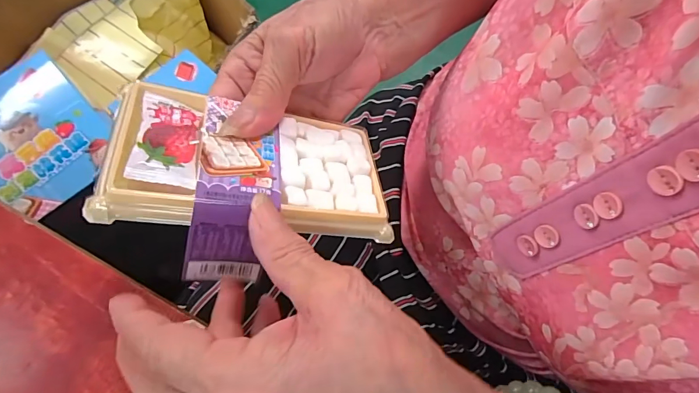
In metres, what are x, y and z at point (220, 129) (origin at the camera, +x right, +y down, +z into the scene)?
(-0.064, -0.033, 0.200)

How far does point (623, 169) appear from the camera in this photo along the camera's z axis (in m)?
0.184

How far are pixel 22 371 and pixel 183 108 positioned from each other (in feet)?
0.541

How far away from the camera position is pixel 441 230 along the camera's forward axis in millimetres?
306

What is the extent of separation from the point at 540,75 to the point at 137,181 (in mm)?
192

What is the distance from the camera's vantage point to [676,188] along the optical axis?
0.167 meters

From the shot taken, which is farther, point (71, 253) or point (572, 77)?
point (71, 253)

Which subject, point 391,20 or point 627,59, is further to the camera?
point 391,20

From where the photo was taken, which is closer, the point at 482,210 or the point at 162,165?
the point at 162,165

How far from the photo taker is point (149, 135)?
7.24 inches

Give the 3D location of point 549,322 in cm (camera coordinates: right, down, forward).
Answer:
(11.6, 7.3, 23.4)

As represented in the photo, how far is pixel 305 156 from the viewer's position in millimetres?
215

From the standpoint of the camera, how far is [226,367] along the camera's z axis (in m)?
0.131

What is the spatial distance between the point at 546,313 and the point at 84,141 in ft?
1.472

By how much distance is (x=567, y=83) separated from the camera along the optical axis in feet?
0.627

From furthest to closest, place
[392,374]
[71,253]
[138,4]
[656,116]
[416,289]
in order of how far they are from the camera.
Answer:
[138,4], [416,289], [71,253], [656,116], [392,374]

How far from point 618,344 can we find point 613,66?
0.449 feet

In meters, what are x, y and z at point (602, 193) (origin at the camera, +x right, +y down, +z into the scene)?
(0.121, -0.002, 0.194)

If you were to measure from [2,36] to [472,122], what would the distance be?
0.979m

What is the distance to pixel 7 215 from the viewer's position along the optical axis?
234mm

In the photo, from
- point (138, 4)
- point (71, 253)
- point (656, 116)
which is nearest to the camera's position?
point (656, 116)

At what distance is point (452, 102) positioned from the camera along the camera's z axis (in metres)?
0.260

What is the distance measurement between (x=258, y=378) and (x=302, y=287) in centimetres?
3.6
